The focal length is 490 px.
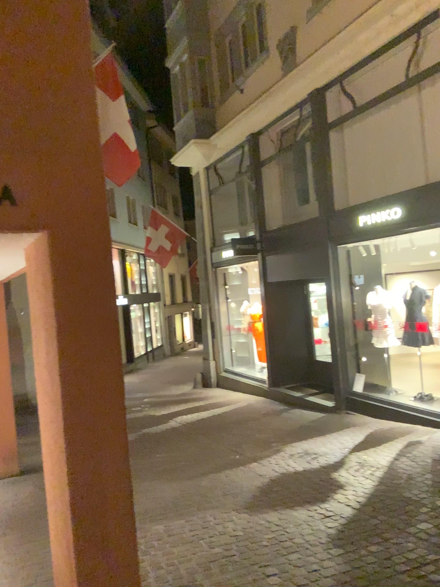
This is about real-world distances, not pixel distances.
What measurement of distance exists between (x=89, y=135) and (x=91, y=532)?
1839mm

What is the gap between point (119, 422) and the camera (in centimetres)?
231

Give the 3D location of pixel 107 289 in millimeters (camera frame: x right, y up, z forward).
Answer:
(-530, -9, 2324)

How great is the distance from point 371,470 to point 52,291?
12.9 ft

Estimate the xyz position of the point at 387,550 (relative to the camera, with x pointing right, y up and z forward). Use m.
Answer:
(1.16, -1.81, 3.35)

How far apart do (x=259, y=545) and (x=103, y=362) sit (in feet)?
7.14

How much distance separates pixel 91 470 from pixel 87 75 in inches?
72.4

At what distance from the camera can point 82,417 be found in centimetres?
222

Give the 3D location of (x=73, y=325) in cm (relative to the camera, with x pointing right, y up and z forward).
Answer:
(-67, -18, 225)

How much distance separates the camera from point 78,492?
7.23 ft

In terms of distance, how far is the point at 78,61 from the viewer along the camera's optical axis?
7.52 ft

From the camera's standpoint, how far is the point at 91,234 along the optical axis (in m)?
2.28

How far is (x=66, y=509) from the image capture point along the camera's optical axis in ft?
7.39

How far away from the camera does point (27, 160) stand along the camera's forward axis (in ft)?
7.13

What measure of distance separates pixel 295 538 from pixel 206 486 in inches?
60.3

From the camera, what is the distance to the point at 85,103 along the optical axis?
90.7 inches

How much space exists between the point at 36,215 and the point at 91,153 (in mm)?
398

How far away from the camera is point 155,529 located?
13.4 ft
